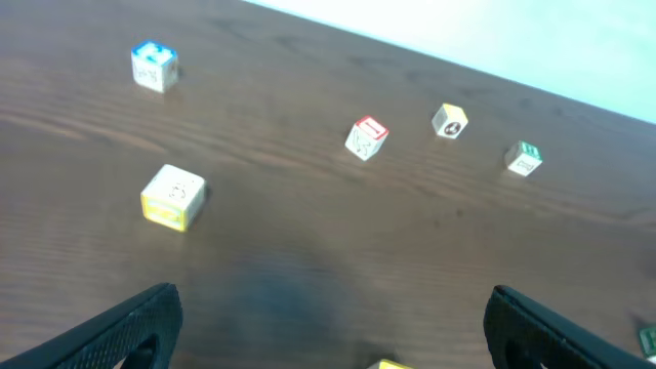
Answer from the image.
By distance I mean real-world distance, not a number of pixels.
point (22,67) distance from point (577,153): 0.727 m.
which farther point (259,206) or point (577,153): Point (577,153).
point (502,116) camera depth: 0.540 m.
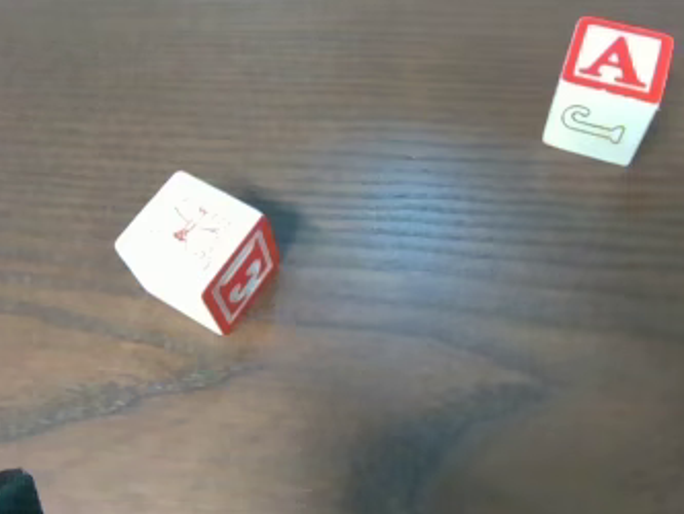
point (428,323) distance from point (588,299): 0.048 m.
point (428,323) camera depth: 0.196 m.
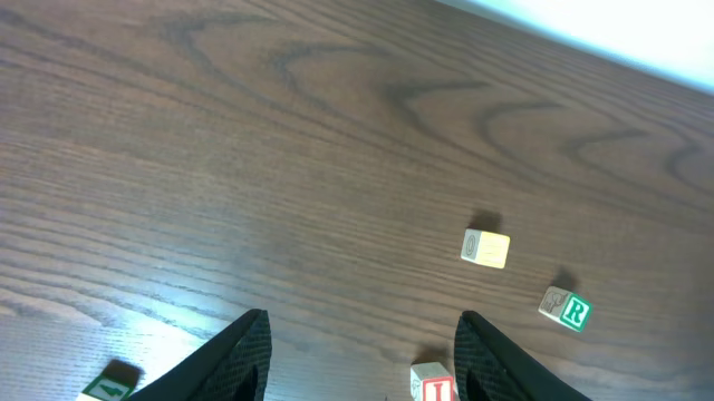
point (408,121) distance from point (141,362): 0.319 m.
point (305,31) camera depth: 0.330 m.
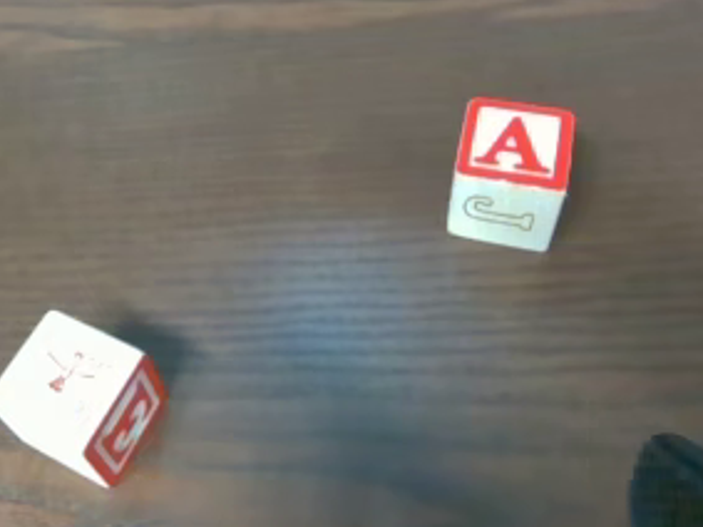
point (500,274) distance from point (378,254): 0.035 m.
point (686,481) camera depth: 0.091 m.
